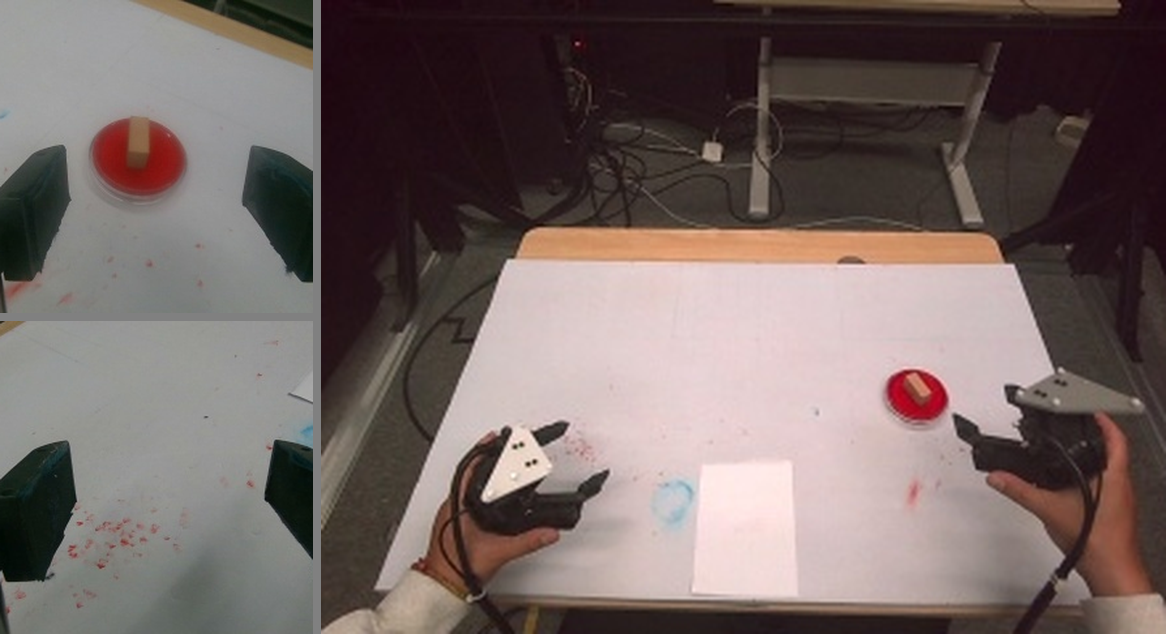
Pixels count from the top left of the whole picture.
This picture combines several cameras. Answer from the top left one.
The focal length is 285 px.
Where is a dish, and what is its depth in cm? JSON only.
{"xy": [138, 183], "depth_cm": 21.3}
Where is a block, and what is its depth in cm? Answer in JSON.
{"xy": [138, 141], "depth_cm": 20.8}
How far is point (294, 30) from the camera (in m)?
1.612
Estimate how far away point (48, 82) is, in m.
0.288
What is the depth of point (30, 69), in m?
0.295
